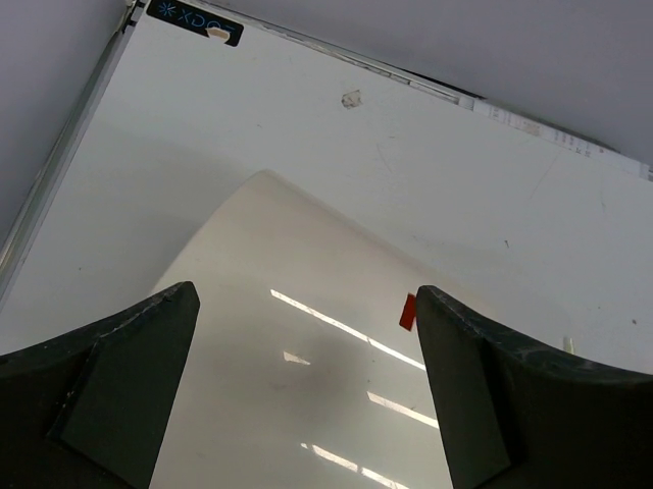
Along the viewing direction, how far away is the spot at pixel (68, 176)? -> 40.8 cm.
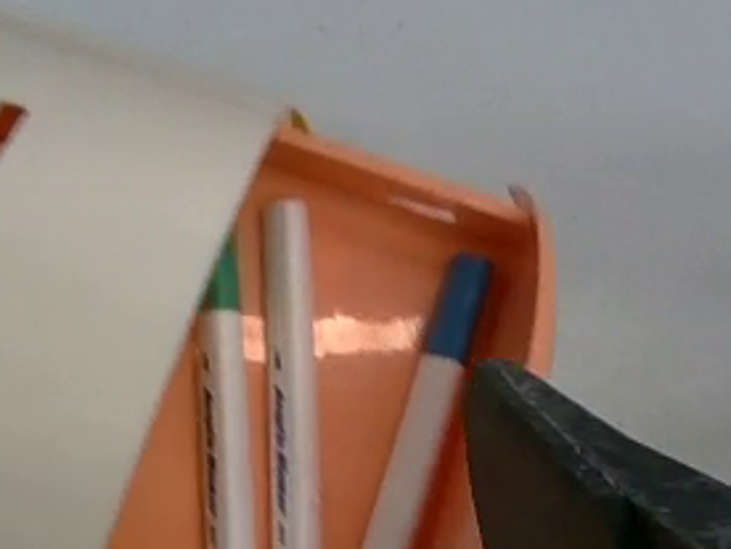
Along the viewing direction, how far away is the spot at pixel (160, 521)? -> 26.8 cm.
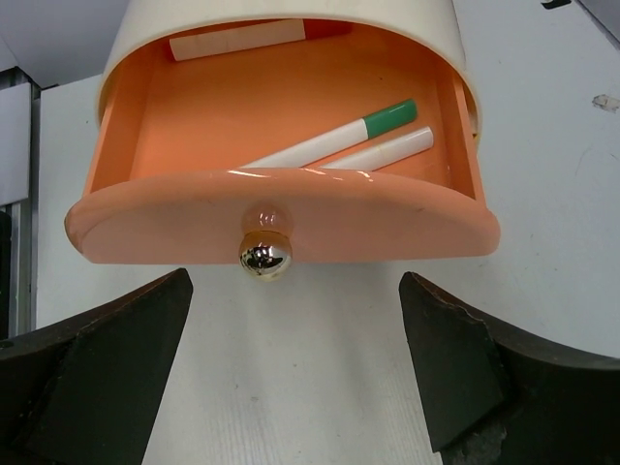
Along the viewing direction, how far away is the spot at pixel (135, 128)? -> 22.2 cm.
